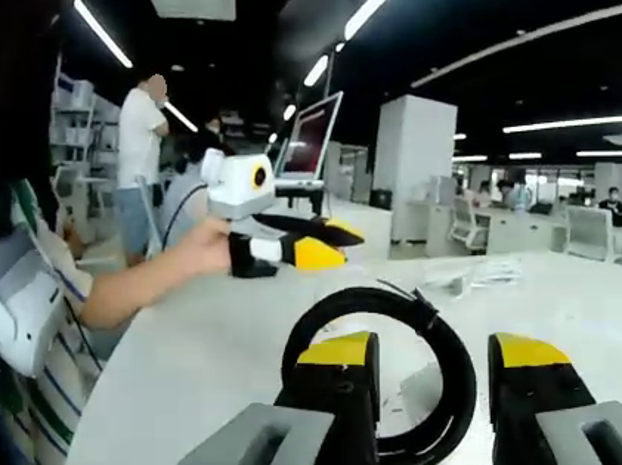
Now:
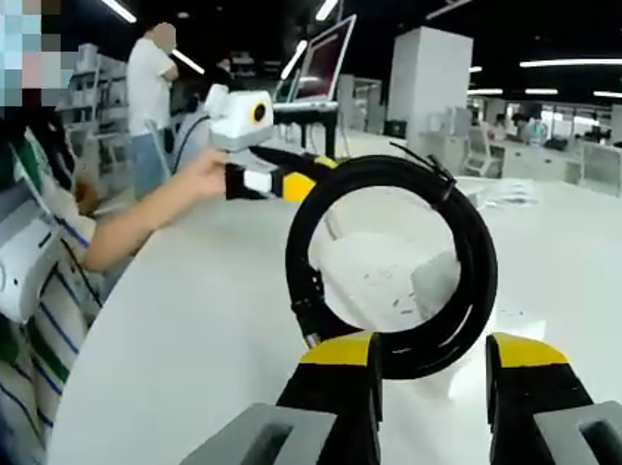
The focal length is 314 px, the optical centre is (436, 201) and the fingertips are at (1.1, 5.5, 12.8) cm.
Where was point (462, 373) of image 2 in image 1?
out of view
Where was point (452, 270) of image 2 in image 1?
[437, 382]
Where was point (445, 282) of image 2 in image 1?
[431, 392]
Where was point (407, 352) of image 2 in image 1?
[397, 453]
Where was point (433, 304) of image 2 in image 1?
[421, 411]
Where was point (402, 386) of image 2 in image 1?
out of view
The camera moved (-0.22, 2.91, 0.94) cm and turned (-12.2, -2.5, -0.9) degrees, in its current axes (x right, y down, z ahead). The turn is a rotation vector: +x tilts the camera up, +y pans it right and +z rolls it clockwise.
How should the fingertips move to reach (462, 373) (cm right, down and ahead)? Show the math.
Match in image 1: out of view, so can't triangulate
Depth by eye ≈ 18.3 cm
Right of the camera ≈ 1.7 cm
Down from the camera ≈ 11.3 cm
From the fingertips = (right, down, depth) − fingertips = (1.7, 11.3, 18.3) − (1.1, 5.5, 12.8) = (0.6, 5.8, 5.5) cm
Would closing now pinch that exact spot? no
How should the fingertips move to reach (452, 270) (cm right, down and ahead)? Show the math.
Match in image 1: (437, 382)
Lens distortion: too large to triangulate
Depth by eye ≈ 15.6 cm
Right of the camera = (x − centre x) × depth ÷ focal length = (452 − 436) × 15.6 ÷ 314 = 0.8 cm
Down from the camera = (y − centre y) × depth ÷ focal length = (270 − 201) × 15.6 ÷ 314 = 3.4 cm
From the fingertips = (right, down, depth) − fingertips = (0.8, 3.4, 15.6) − (1.1, 5.5, 12.8) = (-0.3, -2.1, 2.8) cm
Would closing now pinch that exact spot? no
